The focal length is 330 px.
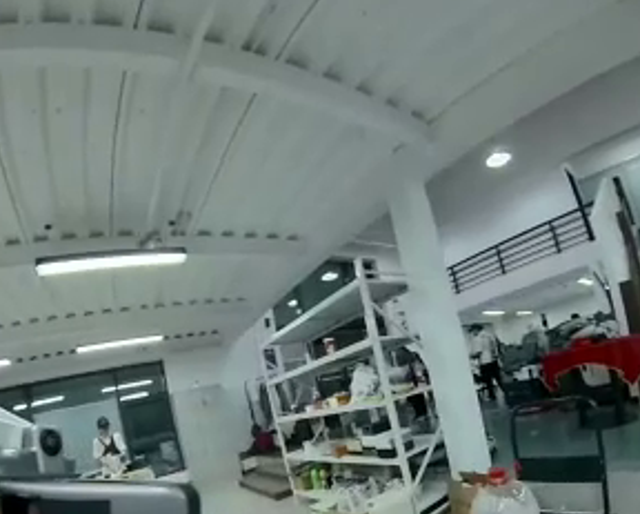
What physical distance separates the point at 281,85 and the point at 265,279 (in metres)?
3.22

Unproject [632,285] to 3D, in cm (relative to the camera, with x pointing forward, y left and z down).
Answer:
(253.8, -306.2, 3.4)

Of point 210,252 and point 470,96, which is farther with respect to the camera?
point 210,252

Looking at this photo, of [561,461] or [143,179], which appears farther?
[143,179]

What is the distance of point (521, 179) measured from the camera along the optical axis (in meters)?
7.22

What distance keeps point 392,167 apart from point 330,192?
0.65m

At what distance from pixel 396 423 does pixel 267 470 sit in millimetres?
4032

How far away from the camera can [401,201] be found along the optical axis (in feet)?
8.89

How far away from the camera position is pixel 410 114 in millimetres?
2392

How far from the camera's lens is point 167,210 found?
2912 mm

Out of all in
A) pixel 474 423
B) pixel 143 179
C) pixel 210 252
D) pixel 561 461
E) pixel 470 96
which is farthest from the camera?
pixel 210 252

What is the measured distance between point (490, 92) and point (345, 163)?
120.8 cm

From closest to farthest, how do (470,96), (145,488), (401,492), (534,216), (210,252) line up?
(145,488)
(401,492)
(470,96)
(210,252)
(534,216)

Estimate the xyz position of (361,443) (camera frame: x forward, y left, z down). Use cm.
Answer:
(219.5, -26.3, 135.0)

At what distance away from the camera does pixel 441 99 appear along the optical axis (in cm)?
227.5

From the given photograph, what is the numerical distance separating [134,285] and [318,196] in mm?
2447

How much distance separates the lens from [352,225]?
330.7 cm

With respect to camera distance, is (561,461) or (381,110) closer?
(561,461)

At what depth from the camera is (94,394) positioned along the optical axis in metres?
5.11

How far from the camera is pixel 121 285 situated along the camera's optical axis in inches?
153.45

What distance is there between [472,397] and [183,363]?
17.505ft

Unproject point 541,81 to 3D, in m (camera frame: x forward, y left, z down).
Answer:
(1.856, -1.259, -1.193)

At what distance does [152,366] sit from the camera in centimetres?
574.2
